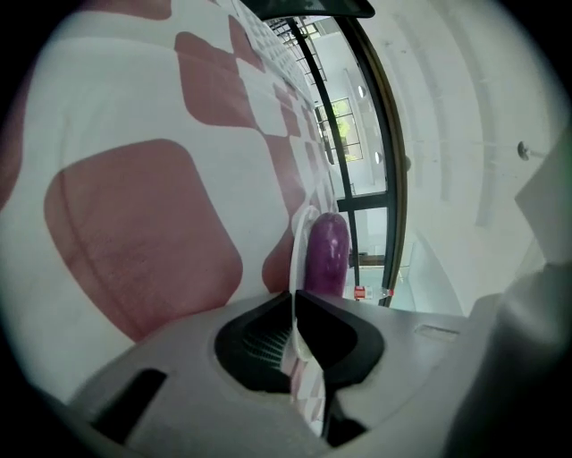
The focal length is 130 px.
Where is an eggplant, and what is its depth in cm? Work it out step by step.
Pixel: (325, 255)
Edge pixels: (306, 251), (349, 256)
Apparent span = sqrt((349 - 306)**2 + (256 - 251)**2) = 43 px
True span ~ 4.4 cm
Distance from the camera = focal length * true span / apparent span = 130 * 4.4 / 43 = 13.3 cm
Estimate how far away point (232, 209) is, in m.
0.08
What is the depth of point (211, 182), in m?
0.06
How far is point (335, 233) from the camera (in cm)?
12.9
